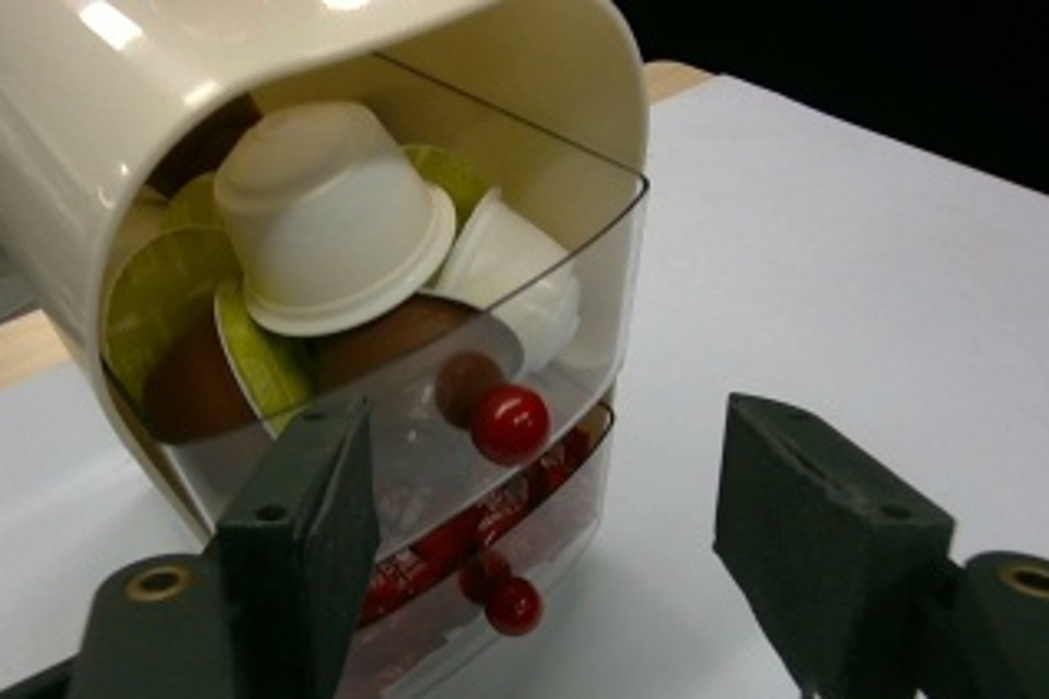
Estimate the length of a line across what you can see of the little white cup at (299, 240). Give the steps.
True size ≈ 4.7 cm
Endpoints: (244, 291), (400, 149)
Size in pixels = √((400 − 244)² + (291 − 149)²) = 211 px
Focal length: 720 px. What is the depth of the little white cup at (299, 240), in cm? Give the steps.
Depth = focal length × true size ÷ size in pixels = 720 × 4.7 ÷ 211 = 16.0 cm
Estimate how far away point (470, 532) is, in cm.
19.6
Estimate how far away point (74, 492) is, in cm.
31.7
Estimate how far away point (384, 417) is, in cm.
14.3
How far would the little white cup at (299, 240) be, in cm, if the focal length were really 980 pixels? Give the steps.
Depth = focal length × true size ÷ size in pixels = 980 × 4.7 ÷ 211 = 21.8 cm
